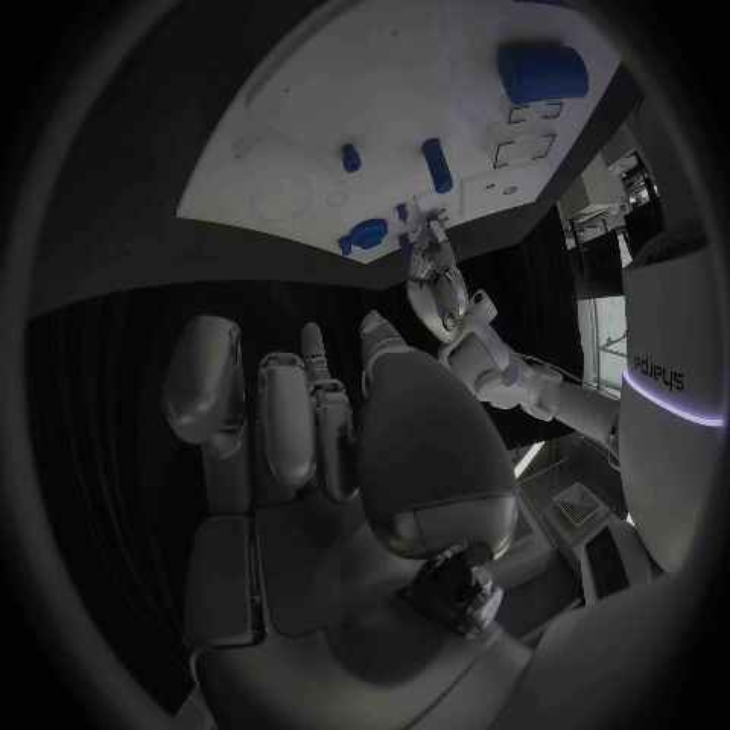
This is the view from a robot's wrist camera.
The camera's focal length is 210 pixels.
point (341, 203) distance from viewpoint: 0.21 meters
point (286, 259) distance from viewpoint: 0.32 meters
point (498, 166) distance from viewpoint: 0.15 meters
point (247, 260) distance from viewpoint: 0.27 meters
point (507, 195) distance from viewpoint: 0.23 meters
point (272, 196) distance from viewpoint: 0.16 meters
